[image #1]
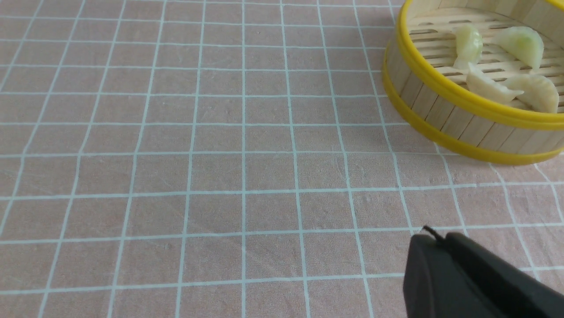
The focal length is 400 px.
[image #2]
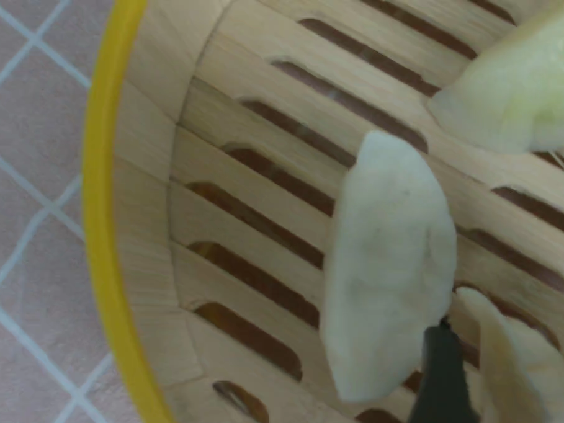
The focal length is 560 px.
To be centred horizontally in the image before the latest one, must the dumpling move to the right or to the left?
left

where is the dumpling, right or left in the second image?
right

